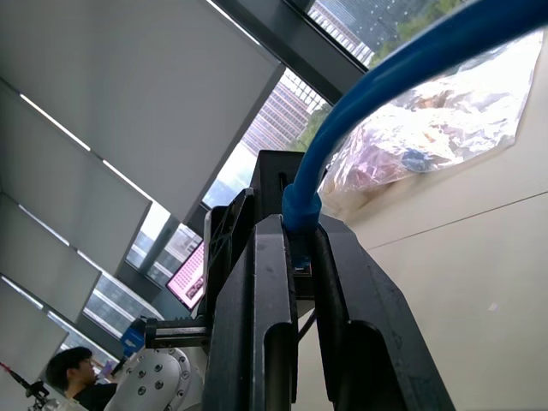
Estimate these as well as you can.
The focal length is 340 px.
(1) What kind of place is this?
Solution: An indoor room with large windows
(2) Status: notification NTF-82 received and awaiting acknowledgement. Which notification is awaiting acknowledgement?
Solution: NTF-82
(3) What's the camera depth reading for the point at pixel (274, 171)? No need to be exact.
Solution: 5 in
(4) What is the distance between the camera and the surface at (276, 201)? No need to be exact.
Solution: 5 in
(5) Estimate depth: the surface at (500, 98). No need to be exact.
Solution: 16 in
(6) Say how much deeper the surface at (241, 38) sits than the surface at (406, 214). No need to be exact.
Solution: 26 in
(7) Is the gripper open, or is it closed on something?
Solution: Closed on a blue object
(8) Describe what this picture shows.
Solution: A tilted view from a robot's wrist shows black gripper jaws holding a blue cable-like object, with a pale surface, clear plastic, windows with grey blinds and a dark-haired person in the background.
